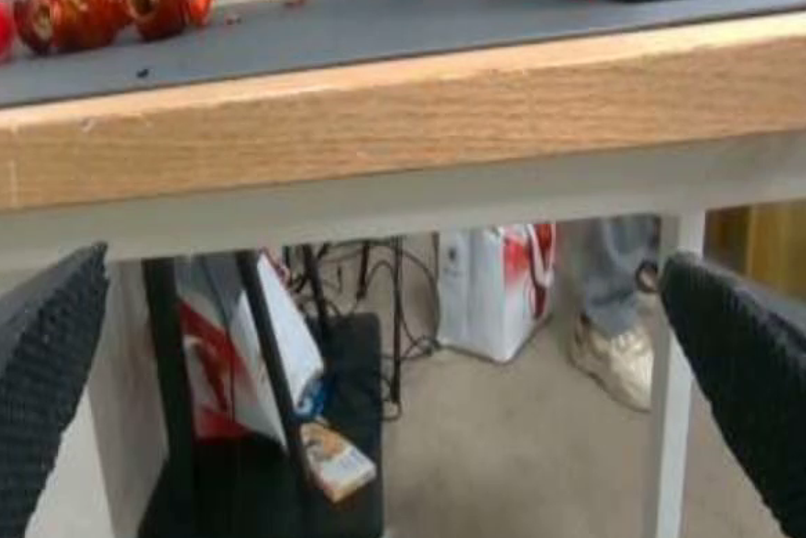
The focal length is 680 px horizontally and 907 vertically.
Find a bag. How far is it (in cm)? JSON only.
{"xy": [497, 271], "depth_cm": 160.1}
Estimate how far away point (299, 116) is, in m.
0.202
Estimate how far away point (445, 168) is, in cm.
20.6
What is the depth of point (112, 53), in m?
0.343
